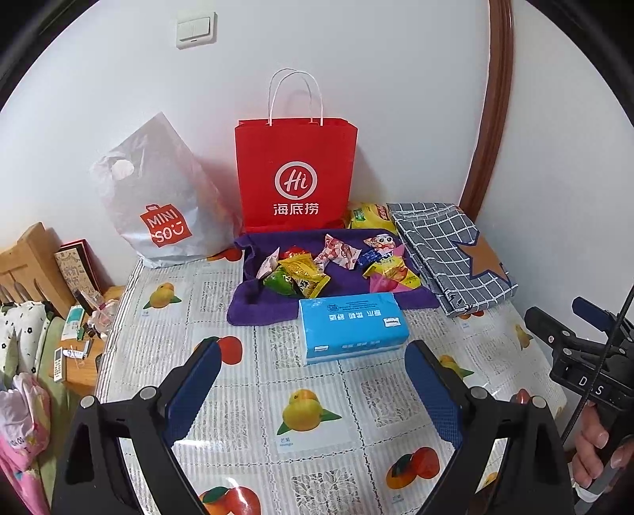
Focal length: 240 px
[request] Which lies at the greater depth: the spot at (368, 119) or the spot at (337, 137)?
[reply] the spot at (368, 119)
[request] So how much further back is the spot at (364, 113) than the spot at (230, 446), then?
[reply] 23.4 centimeters
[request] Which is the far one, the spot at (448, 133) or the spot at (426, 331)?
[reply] the spot at (448, 133)
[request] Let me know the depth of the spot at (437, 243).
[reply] 55.1 centimeters
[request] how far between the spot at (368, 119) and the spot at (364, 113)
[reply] 2.1 centimeters
